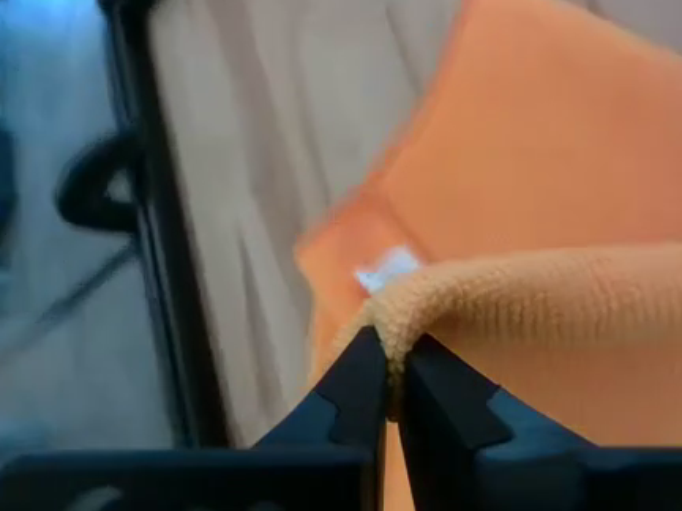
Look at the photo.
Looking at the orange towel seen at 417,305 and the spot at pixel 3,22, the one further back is the spot at pixel 3,22.
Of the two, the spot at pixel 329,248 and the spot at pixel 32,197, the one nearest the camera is the spot at pixel 329,248.
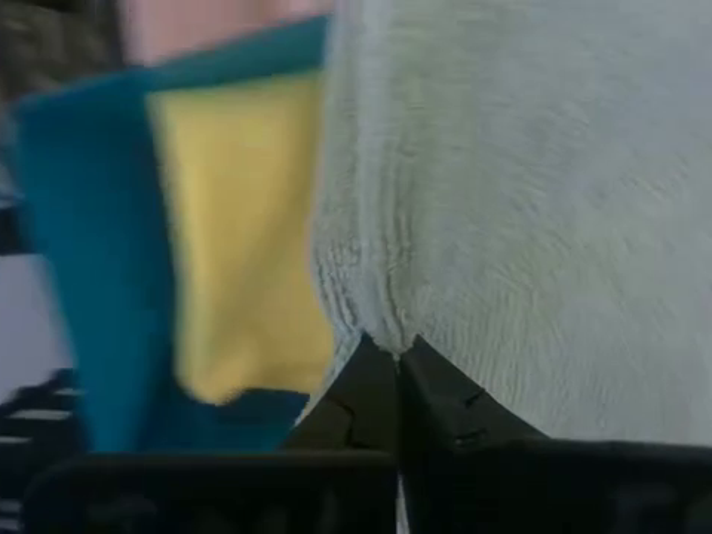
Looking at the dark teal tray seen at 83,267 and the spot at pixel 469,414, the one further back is the dark teal tray seen at 83,267.
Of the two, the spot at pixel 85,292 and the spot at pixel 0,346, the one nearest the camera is the spot at pixel 85,292.
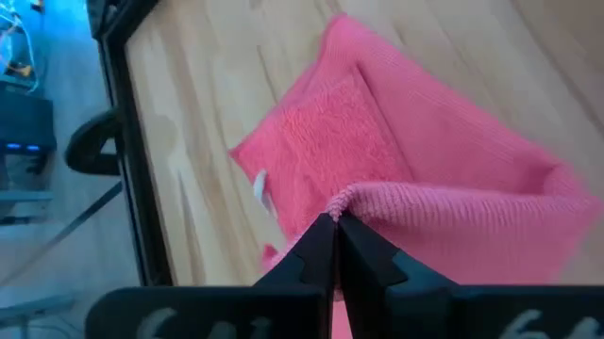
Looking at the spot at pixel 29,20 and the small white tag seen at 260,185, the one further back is the spot at pixel 29,20.
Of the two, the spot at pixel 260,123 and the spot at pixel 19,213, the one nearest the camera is the spot at pixel 260,123.
